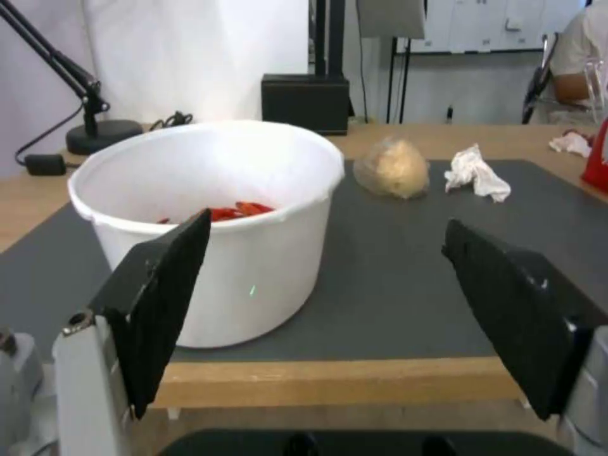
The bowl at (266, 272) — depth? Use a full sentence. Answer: The depth of the bowl at (266, 272) is 8.7 inches.
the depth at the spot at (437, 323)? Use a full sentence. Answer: The depth of the spot at (437, 323) is 10.6 inches.
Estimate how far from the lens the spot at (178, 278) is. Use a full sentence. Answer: Seen from the camera, the spot at (178, 278) lies at a depth of 3.9 inches.
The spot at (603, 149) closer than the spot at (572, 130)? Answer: Yep.
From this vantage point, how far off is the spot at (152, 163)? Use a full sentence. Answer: The camera sees the spot at (152, 163) at a depth of 13.2 inches.
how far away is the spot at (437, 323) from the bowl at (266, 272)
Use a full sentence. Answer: A string stretched from the bowl at (266, 272) to the spot at (437, 323) would measure 6.2 inches.
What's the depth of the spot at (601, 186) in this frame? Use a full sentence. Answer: The z-distance from the camera to the spot at (601, 186) is 19.3 inches.
